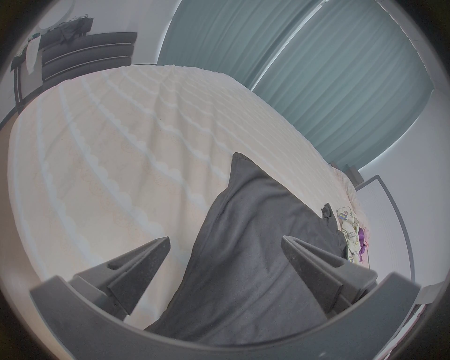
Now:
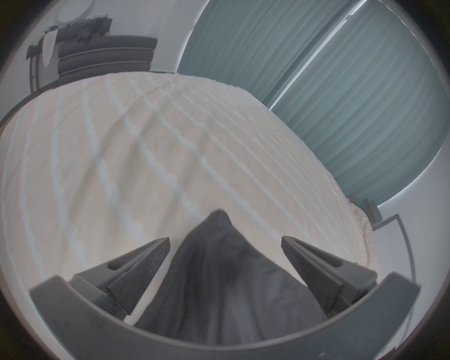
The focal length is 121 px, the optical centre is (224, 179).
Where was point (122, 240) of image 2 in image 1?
[192, 157]
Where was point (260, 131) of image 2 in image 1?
[248, 107]
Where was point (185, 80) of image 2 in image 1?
[182, 71]
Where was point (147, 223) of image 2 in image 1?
[203, 149]
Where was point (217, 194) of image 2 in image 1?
[233, 139]
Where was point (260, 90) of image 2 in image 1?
[240, 74]
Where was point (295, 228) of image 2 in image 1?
[283, 164]
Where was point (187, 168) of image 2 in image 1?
[213, 126]
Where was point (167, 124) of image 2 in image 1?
[189, 102]
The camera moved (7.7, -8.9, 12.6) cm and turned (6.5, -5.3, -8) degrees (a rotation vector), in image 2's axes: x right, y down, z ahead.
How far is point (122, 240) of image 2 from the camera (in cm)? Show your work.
In image 1: (192, 157)
Lens distortion: too large to triangulate
Depth by eye ≈ 9.9 cm
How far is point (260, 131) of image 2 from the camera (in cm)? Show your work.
In image 1: (248, 107)
Lens distortion: too large to triangulate
Depth by eye ≈ 45.3 cm
